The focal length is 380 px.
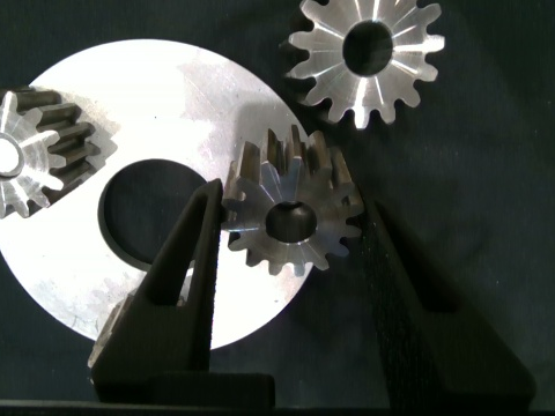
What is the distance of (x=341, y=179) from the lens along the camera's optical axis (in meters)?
0.11

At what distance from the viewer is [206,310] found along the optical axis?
0.08 m

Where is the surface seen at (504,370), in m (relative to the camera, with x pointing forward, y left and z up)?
(0.068, -0.040, -0.029)

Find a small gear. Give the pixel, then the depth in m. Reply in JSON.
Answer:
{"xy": [289, 216], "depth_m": 0.114}

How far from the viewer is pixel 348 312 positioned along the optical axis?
18.7 cm

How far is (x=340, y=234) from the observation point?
0.370 ft

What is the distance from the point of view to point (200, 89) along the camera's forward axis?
13.4 cm

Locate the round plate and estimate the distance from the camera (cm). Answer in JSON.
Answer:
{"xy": [69, 288], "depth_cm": 16.0}

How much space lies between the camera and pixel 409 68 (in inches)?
4.77

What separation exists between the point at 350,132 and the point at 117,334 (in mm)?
120

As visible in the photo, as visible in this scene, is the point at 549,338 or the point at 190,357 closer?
the point at 190,357

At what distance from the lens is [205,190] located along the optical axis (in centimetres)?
11.5

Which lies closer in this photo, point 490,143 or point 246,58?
point 246,58

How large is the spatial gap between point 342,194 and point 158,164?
0.08 metres

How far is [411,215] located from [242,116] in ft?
0.29

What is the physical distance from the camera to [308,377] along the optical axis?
0.20 m

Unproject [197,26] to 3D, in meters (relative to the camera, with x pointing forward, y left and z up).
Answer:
(0.136, 0.030, 0.067)

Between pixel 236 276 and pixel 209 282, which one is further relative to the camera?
pixel 236 276
